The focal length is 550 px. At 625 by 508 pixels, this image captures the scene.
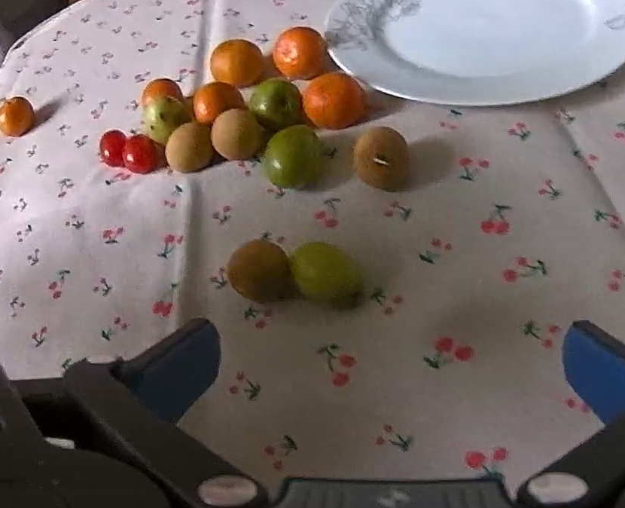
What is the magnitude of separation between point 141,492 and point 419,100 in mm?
256

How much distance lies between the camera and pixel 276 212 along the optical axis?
277 millimetres

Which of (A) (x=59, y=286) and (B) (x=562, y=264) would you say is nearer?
(B) (x=562, y=264)

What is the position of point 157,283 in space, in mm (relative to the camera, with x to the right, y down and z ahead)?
(-77, 15, 269)

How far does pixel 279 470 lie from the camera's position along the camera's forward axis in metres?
0.195

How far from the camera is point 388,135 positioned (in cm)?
25.5

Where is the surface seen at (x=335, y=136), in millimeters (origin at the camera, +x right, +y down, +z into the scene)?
(12, -63, 297)

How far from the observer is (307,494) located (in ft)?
0.196

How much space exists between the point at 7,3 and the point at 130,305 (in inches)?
23.05

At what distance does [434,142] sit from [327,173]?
5.7 cm

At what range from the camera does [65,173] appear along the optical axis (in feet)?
1.141

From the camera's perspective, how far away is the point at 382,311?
0.225 m

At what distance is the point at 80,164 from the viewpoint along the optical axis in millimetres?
349

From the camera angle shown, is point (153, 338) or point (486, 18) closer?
point (153, 338)

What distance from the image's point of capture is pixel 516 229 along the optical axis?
0.754 feet

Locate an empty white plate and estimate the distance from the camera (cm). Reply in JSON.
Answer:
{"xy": [485, 22], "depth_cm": 32.6}

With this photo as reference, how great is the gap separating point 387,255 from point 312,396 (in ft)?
0.232

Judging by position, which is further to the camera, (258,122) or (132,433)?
(258,122)
